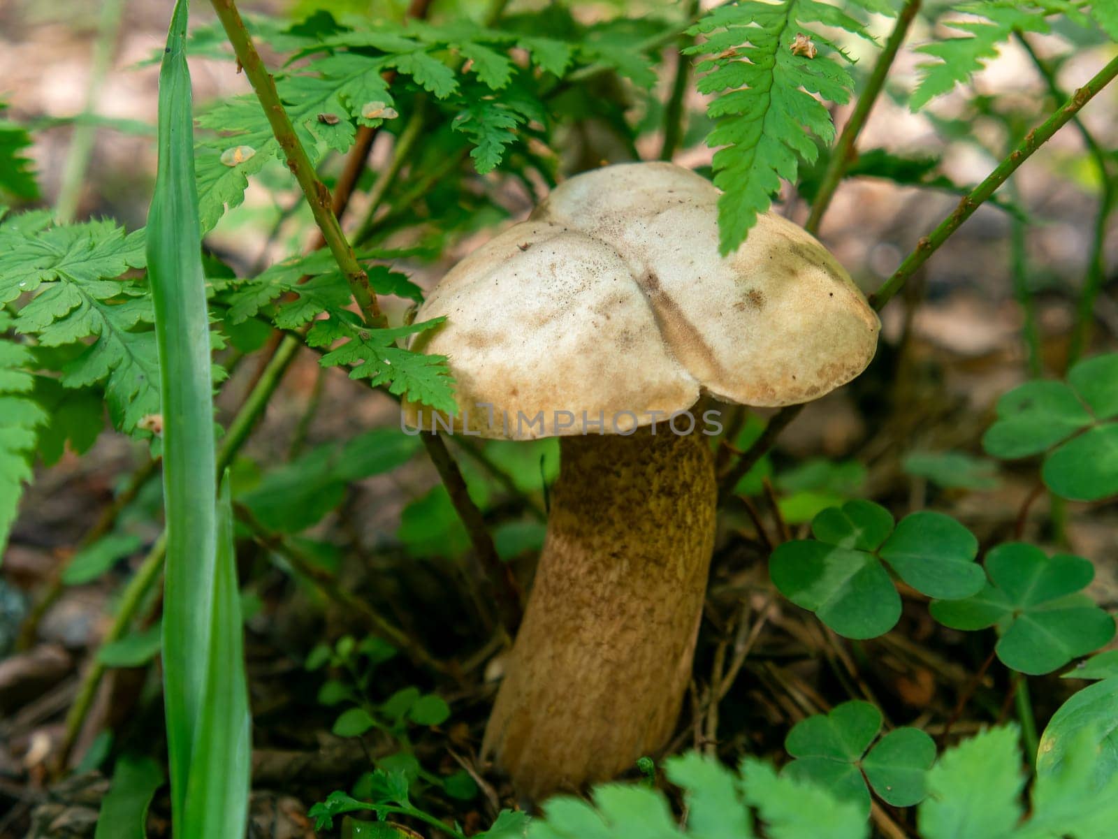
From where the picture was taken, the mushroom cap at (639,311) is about 0.191 meters away.
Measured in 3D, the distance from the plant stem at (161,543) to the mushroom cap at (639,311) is 0.127 meters.
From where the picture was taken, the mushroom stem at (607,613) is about 0.221 meters away.
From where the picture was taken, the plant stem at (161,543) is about 0.256 meters away.
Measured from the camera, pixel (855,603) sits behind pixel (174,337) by 0.043 meters.
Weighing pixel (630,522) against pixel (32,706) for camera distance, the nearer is pixel (630,522).
